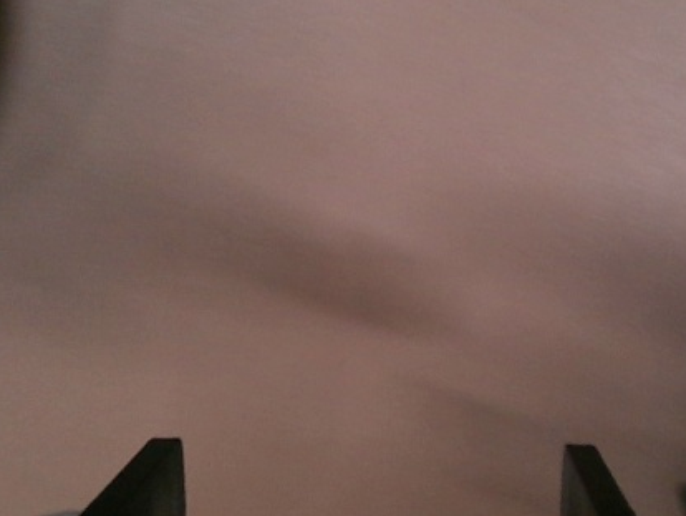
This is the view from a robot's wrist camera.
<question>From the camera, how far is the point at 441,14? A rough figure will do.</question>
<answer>roughly 8in</answer>
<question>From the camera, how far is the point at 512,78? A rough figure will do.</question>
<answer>roughly 8in</answer>
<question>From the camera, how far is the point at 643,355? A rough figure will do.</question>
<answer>roughly 9in</answer>
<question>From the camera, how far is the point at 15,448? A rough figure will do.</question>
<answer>roughly 11in</answer>
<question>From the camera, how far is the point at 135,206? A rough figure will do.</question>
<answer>roughly 10in</answer>
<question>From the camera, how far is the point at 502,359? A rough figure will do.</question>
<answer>roughly 10in</answer>
